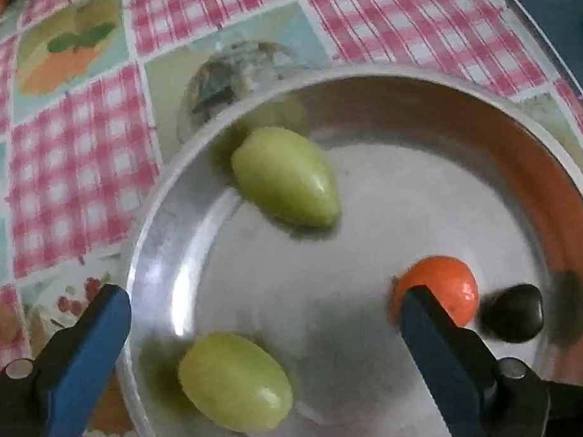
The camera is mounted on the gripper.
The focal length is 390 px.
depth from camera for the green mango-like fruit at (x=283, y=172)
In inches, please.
Looks like 6.4 inches.

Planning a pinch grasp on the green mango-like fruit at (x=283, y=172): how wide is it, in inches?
I'd say 1.5 inches.

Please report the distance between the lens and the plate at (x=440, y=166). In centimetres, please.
About 17.8 centimetres from the camera.

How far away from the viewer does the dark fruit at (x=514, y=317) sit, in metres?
0.133 metres.

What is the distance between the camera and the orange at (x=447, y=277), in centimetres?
I'd say 13.5 centimetres.

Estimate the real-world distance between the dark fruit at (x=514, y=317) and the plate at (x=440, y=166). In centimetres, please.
It's about 8.2 centimetres.

